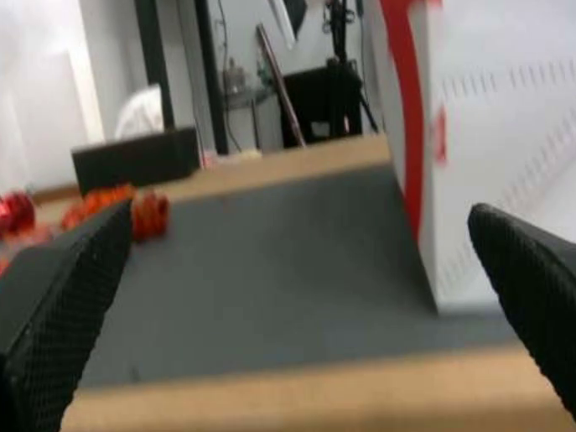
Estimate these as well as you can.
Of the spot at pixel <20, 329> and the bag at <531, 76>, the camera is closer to the spot at pixel <20, 329>.
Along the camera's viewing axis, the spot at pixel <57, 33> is 83.7 cm out.
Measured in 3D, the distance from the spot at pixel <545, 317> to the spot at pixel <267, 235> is 33.1 cm.
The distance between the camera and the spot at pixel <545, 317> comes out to 9.4 cm.
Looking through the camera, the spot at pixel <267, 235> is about 41.6 cm away.
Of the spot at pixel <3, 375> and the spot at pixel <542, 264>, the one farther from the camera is the spot at pixel <542, 264>.
